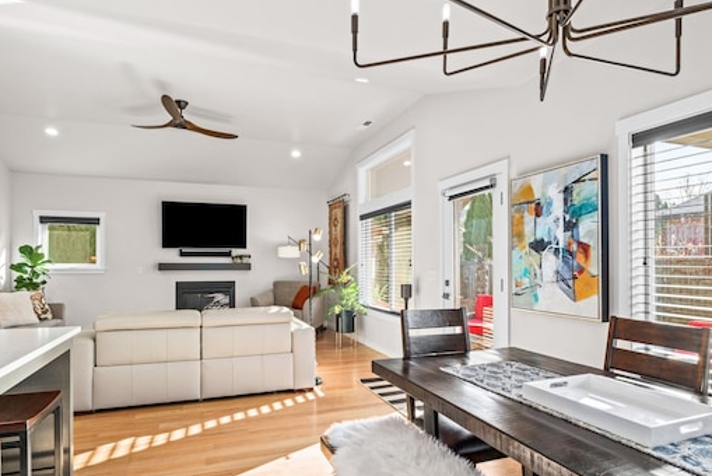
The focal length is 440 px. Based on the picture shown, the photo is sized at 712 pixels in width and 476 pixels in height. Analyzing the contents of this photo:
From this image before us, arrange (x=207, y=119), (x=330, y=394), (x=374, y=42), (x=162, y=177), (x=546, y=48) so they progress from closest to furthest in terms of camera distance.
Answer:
1. (x=546, y=48)
2. (x=374, y=42)
3. (x=330, y=394)
4. (x=207, y=119)
5. (x=162, y=177)

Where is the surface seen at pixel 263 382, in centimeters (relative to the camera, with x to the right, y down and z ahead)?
(-81, 127, 374)

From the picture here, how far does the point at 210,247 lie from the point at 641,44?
22.0 ft

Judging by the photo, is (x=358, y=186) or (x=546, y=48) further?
(x=358, y=186)

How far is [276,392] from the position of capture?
3.84 m

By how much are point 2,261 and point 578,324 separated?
7.37 metres

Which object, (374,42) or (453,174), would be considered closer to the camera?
(374,42)

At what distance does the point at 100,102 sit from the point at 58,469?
4.34m

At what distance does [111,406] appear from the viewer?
11.1 feet

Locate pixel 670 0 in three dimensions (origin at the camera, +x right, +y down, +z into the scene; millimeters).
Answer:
(1596, -1199, 2295)

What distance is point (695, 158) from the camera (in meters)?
2.28

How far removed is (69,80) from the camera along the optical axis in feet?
14.6

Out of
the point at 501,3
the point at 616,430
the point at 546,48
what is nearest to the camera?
the point at 616,430

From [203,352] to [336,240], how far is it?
402 centimetres

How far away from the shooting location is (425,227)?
15.5 ft

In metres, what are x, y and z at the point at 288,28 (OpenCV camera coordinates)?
(-0.41, -1.27, 2.71)

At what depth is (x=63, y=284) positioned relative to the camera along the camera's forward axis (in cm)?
682

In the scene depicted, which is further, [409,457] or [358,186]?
[358,186]

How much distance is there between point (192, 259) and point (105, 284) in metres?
1.39

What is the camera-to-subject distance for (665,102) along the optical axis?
2.36 m

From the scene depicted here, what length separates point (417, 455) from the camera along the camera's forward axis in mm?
1169

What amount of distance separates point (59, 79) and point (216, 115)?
64.8 inches

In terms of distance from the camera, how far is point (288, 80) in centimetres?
450
